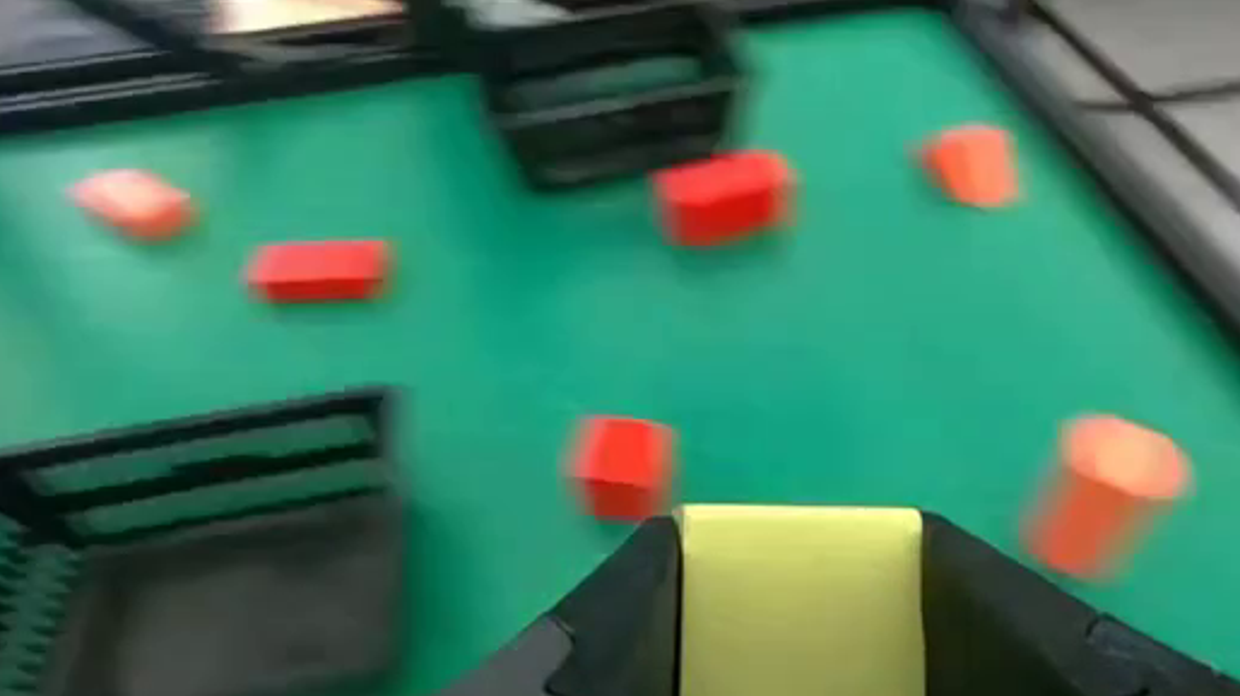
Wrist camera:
- camera range to the pink-red block at column 622, row 456: 29.4 centimetres
- the pink-red block at column 622, row 456 grip opening: 3.7 centimetres
- camera-to-pale yellow block at column 802, row 622 distance: 9.1 centimetres
